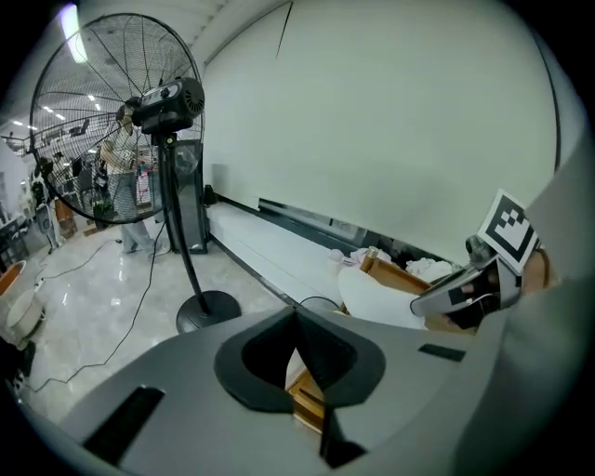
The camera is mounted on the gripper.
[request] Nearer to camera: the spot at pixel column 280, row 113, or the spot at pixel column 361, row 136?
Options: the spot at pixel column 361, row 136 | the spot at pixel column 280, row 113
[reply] the spot at pixel column 361, row 136
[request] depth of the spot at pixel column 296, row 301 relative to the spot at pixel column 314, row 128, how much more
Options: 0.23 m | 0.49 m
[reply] 0.23 m
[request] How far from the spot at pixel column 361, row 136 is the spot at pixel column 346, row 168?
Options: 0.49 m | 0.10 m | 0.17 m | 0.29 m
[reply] 0.17 m
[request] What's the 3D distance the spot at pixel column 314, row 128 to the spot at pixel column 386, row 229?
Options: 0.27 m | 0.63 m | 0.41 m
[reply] 0.63 m
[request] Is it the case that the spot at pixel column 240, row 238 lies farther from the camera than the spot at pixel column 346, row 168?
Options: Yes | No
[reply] Yes
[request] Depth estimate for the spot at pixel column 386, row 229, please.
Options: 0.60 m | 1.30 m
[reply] 0.60 m
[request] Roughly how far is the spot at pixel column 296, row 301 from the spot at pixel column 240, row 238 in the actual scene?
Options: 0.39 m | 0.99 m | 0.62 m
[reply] 0.62 m
